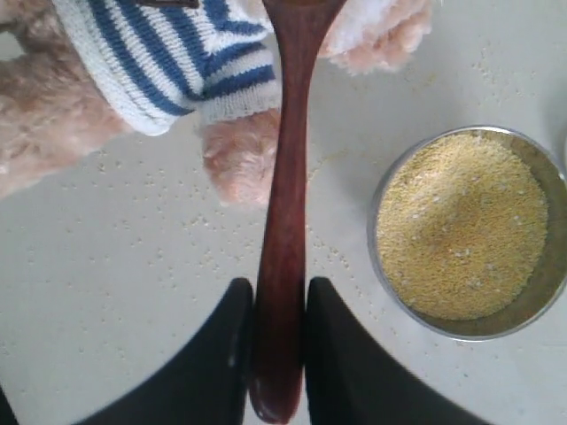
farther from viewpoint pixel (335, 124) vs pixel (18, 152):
pixel (335, 124)
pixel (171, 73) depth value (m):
0.201
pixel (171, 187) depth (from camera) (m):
0.330
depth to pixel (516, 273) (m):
0.312
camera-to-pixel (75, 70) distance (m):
0.189
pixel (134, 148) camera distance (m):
0.328
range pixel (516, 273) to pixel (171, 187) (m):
0.258
